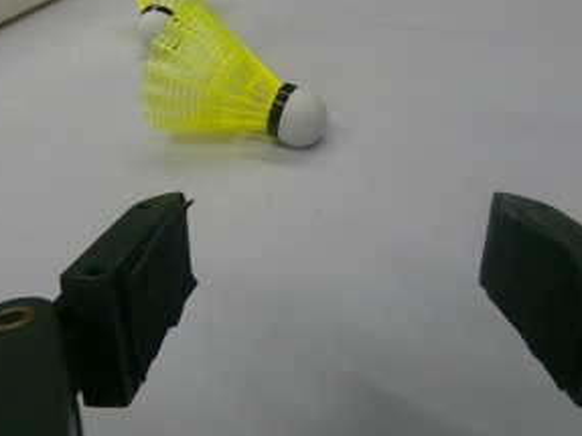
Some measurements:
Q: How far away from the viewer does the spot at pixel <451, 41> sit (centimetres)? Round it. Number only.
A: 26
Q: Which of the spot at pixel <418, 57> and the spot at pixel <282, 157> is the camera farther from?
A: spot at pixel <418, 57>
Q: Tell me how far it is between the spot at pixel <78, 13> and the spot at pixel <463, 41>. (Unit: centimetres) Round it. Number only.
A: 33
